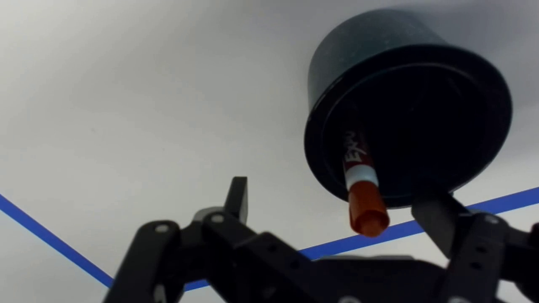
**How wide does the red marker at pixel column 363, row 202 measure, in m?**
About 0.017 meters.

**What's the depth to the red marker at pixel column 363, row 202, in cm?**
About 15.0 centimeters.

